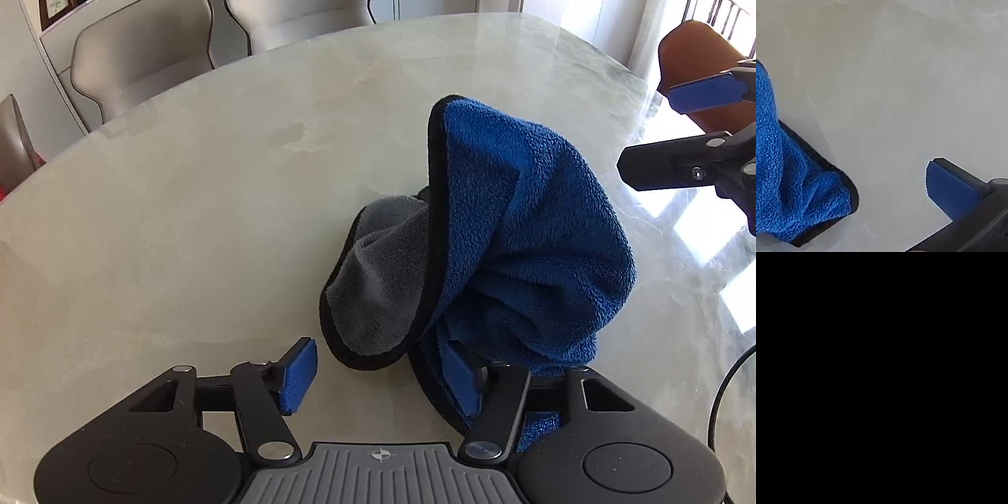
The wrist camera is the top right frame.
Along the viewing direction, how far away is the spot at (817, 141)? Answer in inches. 11.7 inches
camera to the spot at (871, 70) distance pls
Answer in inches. 14.1 inches
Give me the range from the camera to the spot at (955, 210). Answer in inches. 4.5 inches
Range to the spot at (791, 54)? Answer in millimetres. 352 millimetres
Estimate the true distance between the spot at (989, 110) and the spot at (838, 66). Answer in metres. 0.167 metres
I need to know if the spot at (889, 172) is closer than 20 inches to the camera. Yes
